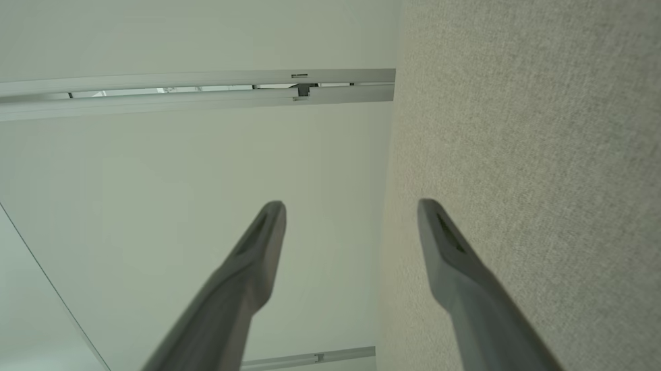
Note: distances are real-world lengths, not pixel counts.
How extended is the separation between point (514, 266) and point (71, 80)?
34.22 inches

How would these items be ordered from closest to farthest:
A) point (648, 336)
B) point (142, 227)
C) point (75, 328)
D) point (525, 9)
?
point (648, 336), point (525, 9), point (142, 227), point (75, 328)

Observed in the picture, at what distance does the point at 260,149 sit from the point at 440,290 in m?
0.77

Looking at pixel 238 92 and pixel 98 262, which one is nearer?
pixel 238 92

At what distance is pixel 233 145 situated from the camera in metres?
0.80

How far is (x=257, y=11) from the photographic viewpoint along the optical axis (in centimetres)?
66.3

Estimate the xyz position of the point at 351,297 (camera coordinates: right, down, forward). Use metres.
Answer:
(0.072, 0.380, 1.119)

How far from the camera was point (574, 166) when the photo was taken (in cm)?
14.8

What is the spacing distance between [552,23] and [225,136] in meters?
0.73

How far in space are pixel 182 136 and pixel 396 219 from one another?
1.875ft

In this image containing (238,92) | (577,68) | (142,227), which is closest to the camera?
(577,68)

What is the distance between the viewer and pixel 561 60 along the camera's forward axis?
15.1 centimetres

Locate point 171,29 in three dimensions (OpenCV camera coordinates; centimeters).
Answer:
(-32.2, -31.7, 66.8)

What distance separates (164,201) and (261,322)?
53.8 centimetres

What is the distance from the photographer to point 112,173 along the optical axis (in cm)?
80.9

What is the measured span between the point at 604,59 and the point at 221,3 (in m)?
0.69

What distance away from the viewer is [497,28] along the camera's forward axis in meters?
0.20

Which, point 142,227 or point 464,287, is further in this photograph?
point 142,227

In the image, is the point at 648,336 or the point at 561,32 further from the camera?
the point at 561,32

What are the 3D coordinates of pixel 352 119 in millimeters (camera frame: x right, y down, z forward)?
(53, -158, 793)

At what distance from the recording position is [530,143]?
17.4 cm

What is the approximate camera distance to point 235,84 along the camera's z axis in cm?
73.3

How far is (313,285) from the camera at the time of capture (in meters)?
1.08
